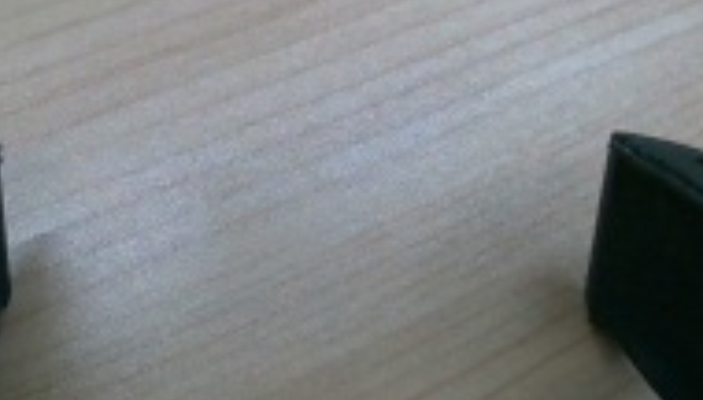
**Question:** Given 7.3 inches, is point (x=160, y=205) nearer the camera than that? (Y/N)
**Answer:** Y

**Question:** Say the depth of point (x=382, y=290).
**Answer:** 4.3 inches

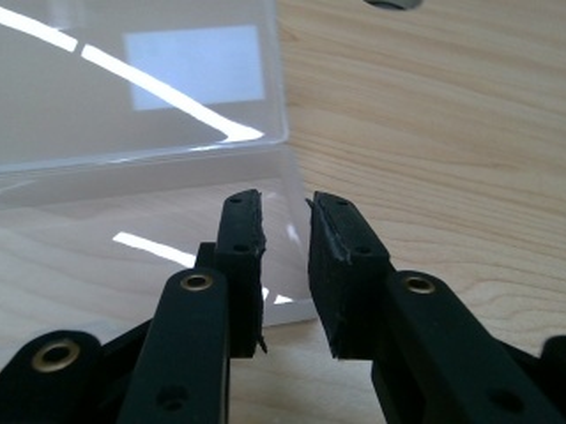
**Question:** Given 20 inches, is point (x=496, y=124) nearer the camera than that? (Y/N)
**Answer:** Y

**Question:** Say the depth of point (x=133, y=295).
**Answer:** 5.6 inches

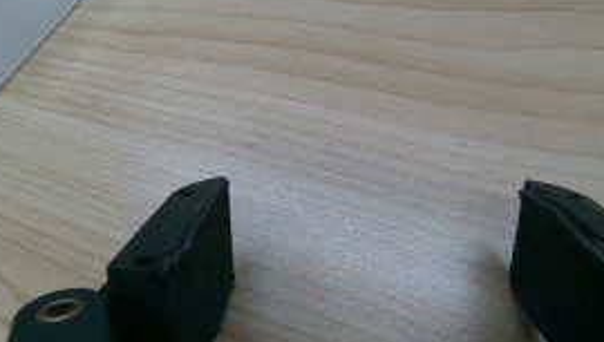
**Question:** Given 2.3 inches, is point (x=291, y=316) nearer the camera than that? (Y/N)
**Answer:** N

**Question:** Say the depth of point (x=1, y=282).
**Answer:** 4.3 inches

